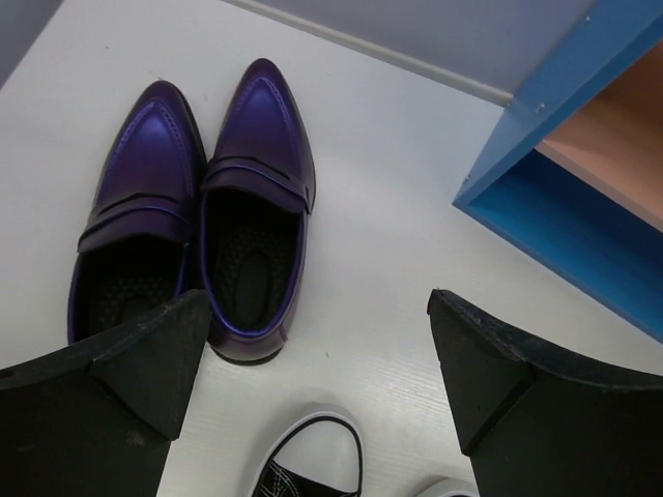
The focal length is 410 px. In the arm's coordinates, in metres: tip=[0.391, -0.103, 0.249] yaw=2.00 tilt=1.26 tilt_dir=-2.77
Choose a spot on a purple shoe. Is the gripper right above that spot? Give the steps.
Purple shoe: pixel (259, 183)
Where the gripper would land: (276, 363)
Gap right in the image: about -0.026 m
Gap up in the image: about 0.128 m
Image right, in the arm's axes = (cos(yaw), sin(yaw)) = (cos(2.00), sin(2.00)) = (-0.416, 0.909)
Image up, in the arm's axes = (-sin(yaw), cos(yaw)) = (-0.909, -0.416)
Move = gap right * image right + gap up * image up = -0.026 * (-0.416, 0.909) + 0.128 * (-0.909, -0.416) = (-0.106, -0.077) m
Target = tip + move = (0.391, -0.103) + (-0.106, -0.077) = (0.285, -0.180) m
Length of the move = sqrt((-0.106)^2 + (-0.077)^2) = 0.131 m
Lined up (within 0.02 m)? 0.131 >= 0.02, so no
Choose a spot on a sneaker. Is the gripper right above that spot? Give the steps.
Sneaker: pixel (314, 460)
Where the gripper would land: (276, 363)
Gap right in the image: about 0.030 m
Gap up in the image: about -0.076 m
Image right, in the arm's axes = (cos(yaw), sin(yaw)) = (cos(2.00), sin(2.00)) = (-0.416, 0.909)
Image up, in the arm's axes = (-sin(yaw), cos(yaw)) = (-0.909, -0.416)
Move = gap right * image right + gap up * image up = 0.030 * (-0.416, 0.909) + (-0.076) * (-0.909, -0.416) = (0.057, 0.059) m
Target = tip + move = (0.391, -0.103) + (0.057, 0.059) = (0.448, -0.044) m
Length of the move = sqrt(0.057^2 + 0.059^2) = 0.082 m
Lined up (within 0.02 m)? 0.082 >= 0.02, so no
